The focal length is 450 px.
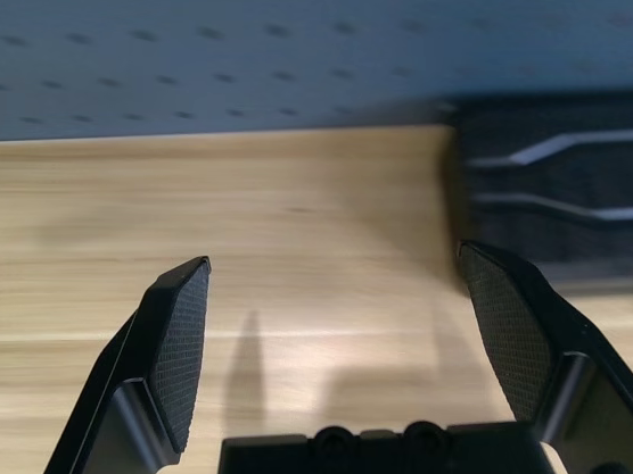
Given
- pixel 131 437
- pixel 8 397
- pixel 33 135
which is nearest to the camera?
pixel 131 437

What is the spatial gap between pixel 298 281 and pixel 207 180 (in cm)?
6.2

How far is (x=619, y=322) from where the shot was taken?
0.198 metres

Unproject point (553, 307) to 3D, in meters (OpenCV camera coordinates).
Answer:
(0.048, 0.014, 0.090)

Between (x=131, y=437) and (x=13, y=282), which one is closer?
(x=131, y=437)

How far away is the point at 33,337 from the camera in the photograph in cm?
17.2

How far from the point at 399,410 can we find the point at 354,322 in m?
0.039

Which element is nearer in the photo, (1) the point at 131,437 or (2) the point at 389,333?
(1) the point at 131,437

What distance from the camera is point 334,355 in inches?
7.08

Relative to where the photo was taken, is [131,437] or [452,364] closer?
[131,437]

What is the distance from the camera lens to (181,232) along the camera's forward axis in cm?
19.2

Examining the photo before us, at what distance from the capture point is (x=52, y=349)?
171mm

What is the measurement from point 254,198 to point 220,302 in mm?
48

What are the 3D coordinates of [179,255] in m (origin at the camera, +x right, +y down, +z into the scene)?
(-0.058, 0.008, 0.188)

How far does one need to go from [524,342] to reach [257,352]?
0.362 feet

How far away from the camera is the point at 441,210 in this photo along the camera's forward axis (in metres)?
0.202

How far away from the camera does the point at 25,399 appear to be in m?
0.164

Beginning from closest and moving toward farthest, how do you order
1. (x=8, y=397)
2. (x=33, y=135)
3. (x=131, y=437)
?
(x=131, y=437) → (x=8, y=397) → (x=33, y=135)

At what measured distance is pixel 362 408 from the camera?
0.176 metres

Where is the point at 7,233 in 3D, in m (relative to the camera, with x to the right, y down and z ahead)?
(-0.132, -0.001, 0.187)

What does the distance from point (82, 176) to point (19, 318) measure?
0.066 metres

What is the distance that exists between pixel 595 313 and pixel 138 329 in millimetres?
193

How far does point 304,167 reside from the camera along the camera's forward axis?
20.6cm
